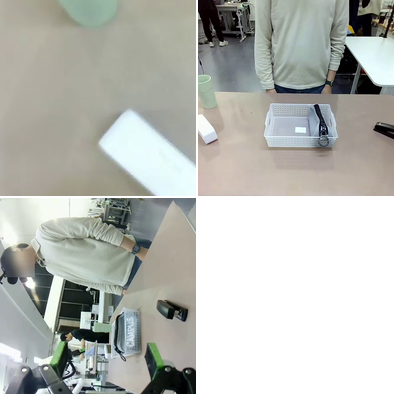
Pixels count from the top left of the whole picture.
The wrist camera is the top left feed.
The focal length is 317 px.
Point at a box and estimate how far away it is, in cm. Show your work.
Position in the image: (160, 167)
Edge pixels: (145, 187), (179, 149)
Size in the image = sqrt((179 - 145)^2 + (187 - 149)^2) = 51 px
True size ≈ 5.0 cm
Depth = focal length * true size / size in the image = 317 * 5.0 / 51 = 31.1 cm
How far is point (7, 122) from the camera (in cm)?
38.2
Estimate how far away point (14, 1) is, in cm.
39.5
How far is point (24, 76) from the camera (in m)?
0.39
